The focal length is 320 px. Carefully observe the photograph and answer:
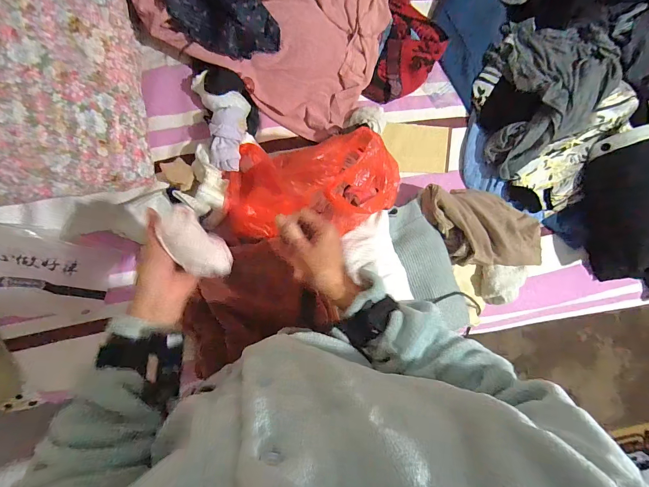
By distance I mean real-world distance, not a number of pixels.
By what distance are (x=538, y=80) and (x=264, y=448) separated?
777 mm

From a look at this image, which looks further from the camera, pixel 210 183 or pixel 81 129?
pixel 210 183

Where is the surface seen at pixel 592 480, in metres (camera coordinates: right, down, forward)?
(0.127, 0.113, 0.154)

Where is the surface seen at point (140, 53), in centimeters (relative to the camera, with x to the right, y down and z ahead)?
(-31.9, -33.0, 56.2)

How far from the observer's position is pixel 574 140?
67.0cm

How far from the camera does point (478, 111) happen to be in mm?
685

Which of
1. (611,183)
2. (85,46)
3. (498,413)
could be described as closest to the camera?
(498,413)

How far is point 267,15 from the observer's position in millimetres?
551

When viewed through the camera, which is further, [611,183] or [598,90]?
[611,183]

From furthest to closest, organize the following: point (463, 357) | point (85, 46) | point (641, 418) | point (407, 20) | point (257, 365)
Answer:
1. point (641, 418)
2. point (407, 20)
3. point (85, 46)
4. point (463, 357)
5. point (257, 365)

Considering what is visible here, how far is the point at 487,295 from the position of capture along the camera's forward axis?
27.32 inches

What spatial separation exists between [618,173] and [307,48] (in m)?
0.744

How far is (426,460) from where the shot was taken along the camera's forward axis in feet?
0.584

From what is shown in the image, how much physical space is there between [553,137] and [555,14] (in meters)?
0.258

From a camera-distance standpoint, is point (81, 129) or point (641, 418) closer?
point (81, 129)

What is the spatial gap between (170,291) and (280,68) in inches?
17.29

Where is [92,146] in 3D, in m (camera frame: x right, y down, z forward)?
(-0.331, -0.139, 0.462)

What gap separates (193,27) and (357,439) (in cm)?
63.8

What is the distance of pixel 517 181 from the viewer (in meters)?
0.694

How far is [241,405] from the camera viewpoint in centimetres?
23.6

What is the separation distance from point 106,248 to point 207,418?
46.9 centimetres

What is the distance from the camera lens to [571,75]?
25.36 inches

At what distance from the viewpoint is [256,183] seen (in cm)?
58.0
